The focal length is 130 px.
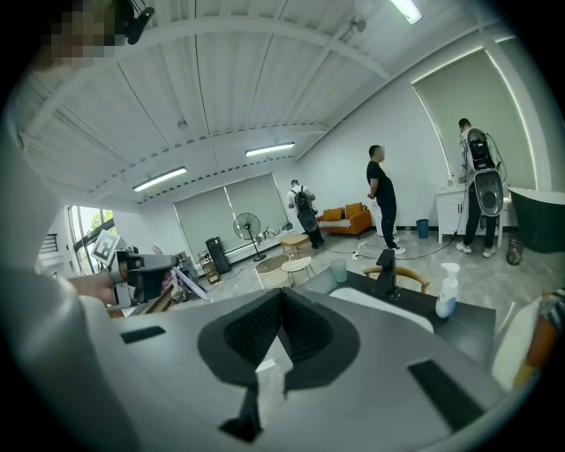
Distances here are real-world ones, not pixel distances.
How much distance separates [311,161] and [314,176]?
0.49 metres

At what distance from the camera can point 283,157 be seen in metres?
4.34

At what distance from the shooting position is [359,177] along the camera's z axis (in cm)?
265.6

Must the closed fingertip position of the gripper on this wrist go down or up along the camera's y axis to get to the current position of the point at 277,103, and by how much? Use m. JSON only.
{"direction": "up", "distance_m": 1.964}

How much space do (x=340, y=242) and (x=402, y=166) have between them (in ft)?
6.38

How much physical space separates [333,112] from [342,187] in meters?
1.80

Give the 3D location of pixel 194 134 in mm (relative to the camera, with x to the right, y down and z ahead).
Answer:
(-1426, -1439, 1684)

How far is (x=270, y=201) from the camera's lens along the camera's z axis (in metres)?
4.44

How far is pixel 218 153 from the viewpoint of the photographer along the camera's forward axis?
2.60m

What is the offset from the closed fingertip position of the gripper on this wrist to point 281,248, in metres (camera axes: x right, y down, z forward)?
(-0.042, 0.699, 3.828)

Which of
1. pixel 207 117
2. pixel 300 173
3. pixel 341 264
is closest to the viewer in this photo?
pixel 341 264

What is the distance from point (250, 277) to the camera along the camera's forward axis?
2.67m

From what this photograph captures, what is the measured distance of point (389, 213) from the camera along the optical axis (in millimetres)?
1598

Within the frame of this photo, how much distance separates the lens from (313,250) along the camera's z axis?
2.93 meters

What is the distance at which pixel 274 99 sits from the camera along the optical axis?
5.203 feet

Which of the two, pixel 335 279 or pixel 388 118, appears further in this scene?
pixel 388 118

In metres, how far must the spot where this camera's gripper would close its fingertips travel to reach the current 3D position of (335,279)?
0.61

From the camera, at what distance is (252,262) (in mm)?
3601

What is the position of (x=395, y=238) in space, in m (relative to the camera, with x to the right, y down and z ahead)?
(1.984, 0.271, 1.916)

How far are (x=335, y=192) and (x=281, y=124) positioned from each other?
2.21 meters

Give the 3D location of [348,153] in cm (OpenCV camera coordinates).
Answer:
(150.1, -161.4, 266.9)

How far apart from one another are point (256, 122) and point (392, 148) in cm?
249.1

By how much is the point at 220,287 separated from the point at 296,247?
1.88 m

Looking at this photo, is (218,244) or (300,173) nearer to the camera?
(218,244)

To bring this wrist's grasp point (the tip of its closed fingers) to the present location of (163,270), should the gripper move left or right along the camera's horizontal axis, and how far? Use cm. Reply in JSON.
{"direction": "left", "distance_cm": 23.4}

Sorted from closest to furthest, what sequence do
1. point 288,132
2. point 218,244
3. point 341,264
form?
point 341,264, point 288,132, point 218,244

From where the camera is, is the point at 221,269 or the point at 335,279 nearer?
the point at 335,279
